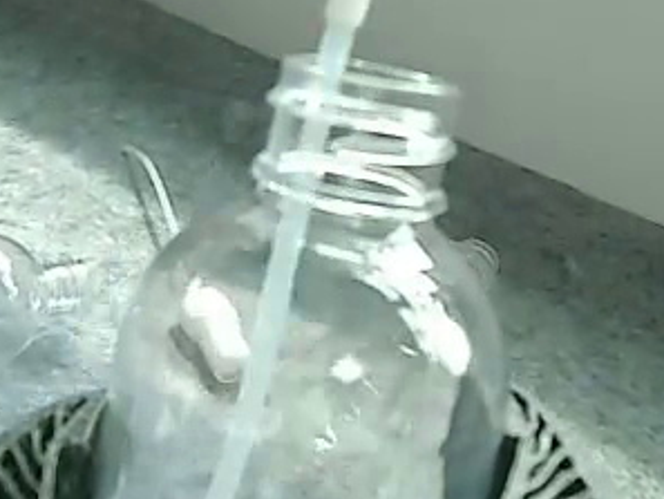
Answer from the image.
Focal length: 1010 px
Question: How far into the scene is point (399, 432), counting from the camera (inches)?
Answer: 4 in.

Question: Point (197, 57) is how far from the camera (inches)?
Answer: 21 in.

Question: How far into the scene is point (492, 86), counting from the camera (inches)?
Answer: 20 in.

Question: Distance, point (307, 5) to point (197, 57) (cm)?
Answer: 6 cm.

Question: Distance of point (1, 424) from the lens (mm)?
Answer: 291 mm.

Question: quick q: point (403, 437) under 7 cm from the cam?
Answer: No.

